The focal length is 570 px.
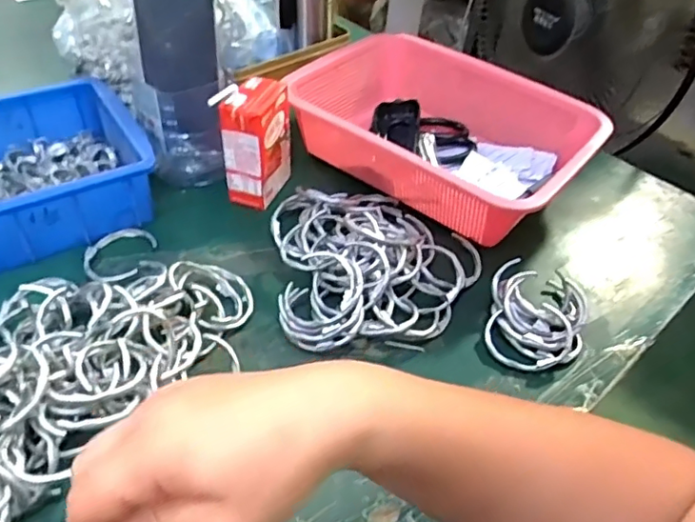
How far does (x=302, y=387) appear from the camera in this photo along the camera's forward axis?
0.765 feet

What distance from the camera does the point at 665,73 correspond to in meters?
0.644

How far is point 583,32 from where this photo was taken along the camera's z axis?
0.728 meters

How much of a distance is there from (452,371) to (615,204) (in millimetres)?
298

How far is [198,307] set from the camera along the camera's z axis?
46.0 centimetres

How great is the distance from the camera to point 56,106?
581mm

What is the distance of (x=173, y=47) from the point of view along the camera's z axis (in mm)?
544

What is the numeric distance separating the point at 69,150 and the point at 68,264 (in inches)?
5.48

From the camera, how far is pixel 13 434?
349 mm

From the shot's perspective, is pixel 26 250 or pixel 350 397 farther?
pixel 26 250

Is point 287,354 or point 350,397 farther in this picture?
point 287,354

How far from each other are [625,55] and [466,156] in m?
0.259

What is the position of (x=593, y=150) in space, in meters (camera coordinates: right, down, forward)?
(0.230, -0.104, 0.537)

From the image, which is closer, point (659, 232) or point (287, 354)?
point (287, 354)

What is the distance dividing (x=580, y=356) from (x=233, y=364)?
0.280m

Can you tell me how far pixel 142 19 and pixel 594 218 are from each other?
19.09 inches

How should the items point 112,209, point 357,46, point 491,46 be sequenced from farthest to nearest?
point 491,46 > point 357,46 > point 112,209

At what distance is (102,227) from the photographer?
0.515 metres

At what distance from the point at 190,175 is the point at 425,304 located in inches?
10.73

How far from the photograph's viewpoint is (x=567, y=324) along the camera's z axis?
462mm

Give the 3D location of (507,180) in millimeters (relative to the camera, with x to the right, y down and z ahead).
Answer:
(164, -82, 588)

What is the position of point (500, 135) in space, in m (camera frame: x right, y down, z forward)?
(0.180, -0.147, 0.676)

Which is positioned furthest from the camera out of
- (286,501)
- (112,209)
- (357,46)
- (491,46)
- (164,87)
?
(491,46)
